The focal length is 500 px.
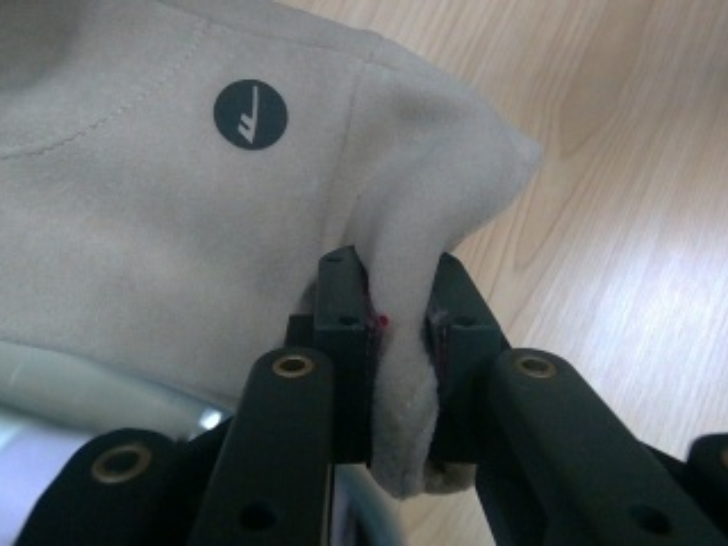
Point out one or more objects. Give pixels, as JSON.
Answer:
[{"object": "dark round logo", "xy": [249, 112]}]

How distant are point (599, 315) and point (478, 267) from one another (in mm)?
52

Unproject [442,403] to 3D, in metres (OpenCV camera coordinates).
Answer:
(0.012, 0.021, 0.080)

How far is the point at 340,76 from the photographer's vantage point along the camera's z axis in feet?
0.463

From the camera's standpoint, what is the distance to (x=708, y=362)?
19.7 centimetres

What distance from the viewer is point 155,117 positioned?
0.141 m

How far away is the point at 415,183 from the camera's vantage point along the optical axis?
0.366 ft

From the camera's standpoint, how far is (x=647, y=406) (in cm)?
19.6

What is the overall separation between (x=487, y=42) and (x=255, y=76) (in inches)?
6.00

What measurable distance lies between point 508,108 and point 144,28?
0.534 ft

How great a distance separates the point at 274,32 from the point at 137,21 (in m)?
0.047

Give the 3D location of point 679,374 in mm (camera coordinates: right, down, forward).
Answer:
(123, 40, 198)

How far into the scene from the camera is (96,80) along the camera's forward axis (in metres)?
0.149

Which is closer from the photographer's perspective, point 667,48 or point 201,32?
point 201,32

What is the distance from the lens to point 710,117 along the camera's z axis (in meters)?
0.225

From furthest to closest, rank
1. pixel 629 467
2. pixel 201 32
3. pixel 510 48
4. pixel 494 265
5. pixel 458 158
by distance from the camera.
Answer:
pixel 510 48, pixel 494 265, pixel 201 32, pixel 458 158, pixel 629 467

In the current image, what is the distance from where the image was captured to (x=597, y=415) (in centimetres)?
6.4

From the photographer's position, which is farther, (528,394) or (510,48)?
(510,48)
